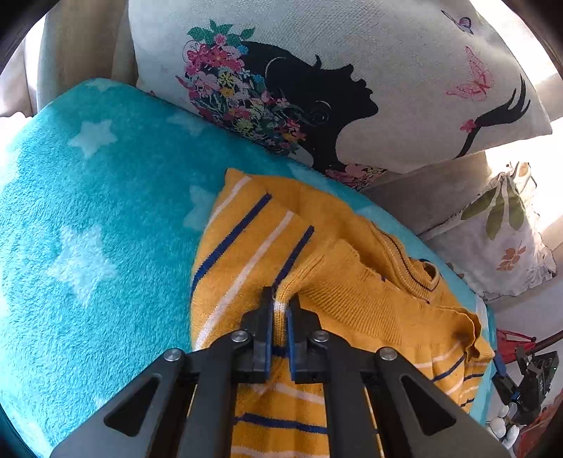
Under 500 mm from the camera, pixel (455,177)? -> Yes.
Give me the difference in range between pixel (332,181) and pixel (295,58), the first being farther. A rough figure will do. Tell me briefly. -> About 131 mm.
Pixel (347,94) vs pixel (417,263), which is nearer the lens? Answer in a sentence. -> The nearer one is pixel (347,94).
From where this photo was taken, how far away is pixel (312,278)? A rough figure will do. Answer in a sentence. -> I'd say 114 mm.
